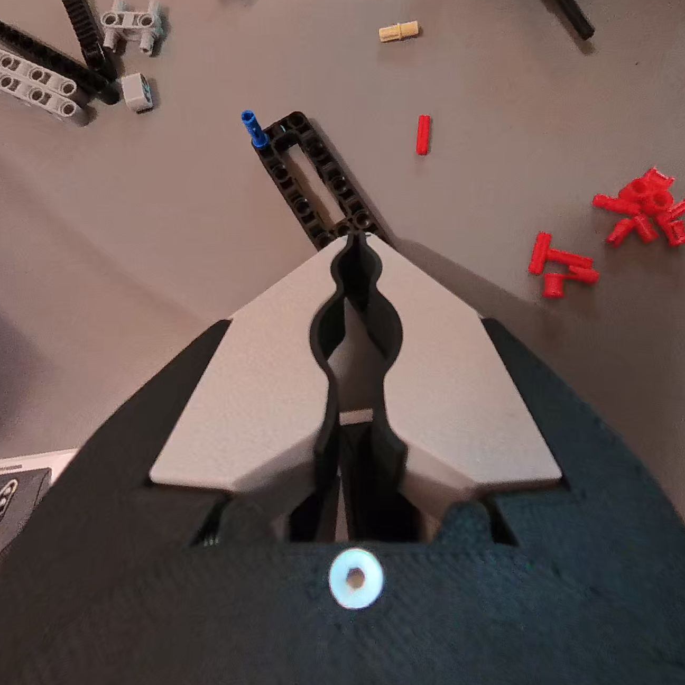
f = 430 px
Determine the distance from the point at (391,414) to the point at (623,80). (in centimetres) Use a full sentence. Taking depth into account, the point at (391,414) and the point at (623,80) are 17.0 centimetres apart.
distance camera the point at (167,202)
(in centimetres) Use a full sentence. From where the picture was taken, the point at (167,202) is about 16.5 centimetres away.
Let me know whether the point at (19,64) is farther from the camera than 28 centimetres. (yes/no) No.
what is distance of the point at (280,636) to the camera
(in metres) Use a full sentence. The distance between the lens and the point at (280,636) is 0.050 metres.
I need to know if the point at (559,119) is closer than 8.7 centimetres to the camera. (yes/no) No.
